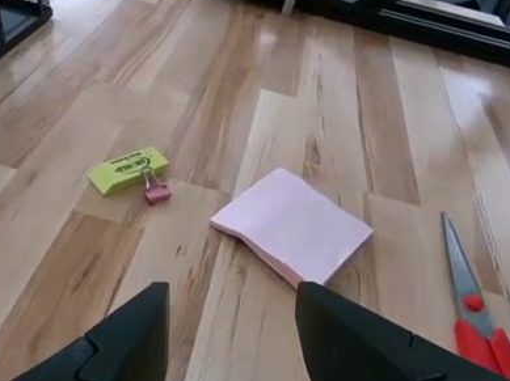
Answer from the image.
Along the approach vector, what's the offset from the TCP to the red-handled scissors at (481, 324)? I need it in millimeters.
Around 107 mm to go.
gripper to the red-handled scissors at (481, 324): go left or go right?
Right, no doubt.
